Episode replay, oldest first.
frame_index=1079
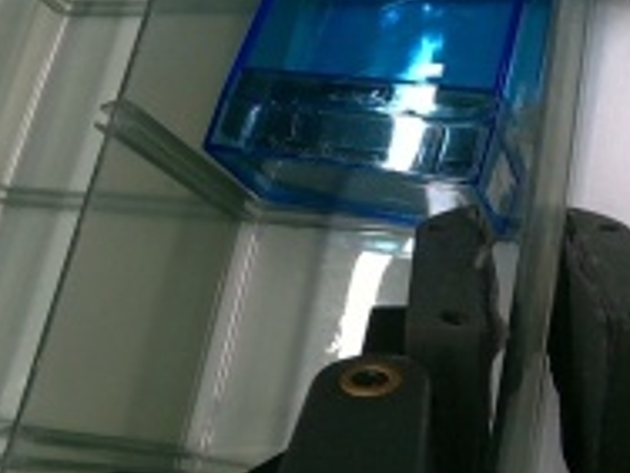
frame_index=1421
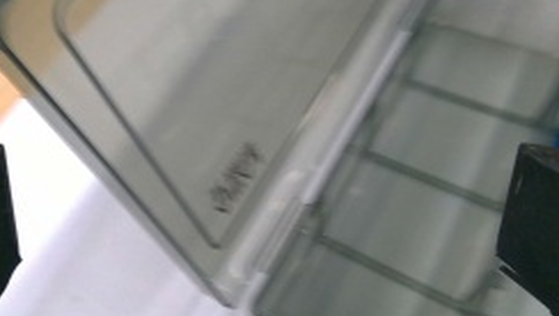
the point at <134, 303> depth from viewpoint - 21.2 centimeters
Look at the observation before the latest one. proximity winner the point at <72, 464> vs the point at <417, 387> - the point at <417, 387>
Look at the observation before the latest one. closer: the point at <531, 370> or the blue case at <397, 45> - the point at <531, 370>
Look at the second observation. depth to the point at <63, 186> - 24.6 centimeters
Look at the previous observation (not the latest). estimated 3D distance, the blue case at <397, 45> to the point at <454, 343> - 6.6 centimeters
